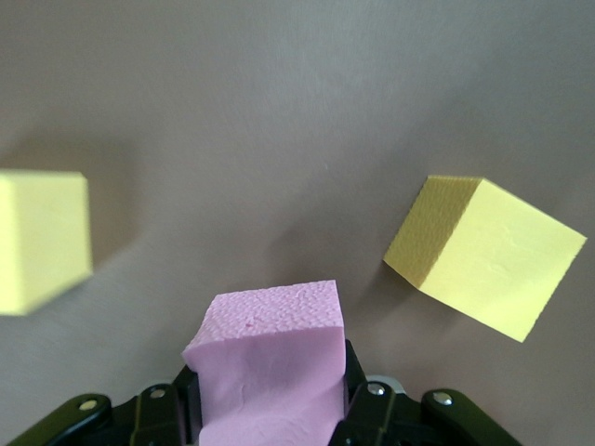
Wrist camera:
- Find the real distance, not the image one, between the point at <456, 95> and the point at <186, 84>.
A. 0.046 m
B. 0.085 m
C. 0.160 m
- C
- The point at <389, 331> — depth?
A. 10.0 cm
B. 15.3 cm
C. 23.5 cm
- C
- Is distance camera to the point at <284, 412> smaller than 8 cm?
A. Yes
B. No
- B
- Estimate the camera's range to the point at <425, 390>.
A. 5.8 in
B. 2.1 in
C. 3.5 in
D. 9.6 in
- D
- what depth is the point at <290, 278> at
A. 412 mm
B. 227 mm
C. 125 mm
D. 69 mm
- B
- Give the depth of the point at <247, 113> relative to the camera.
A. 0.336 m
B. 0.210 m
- B
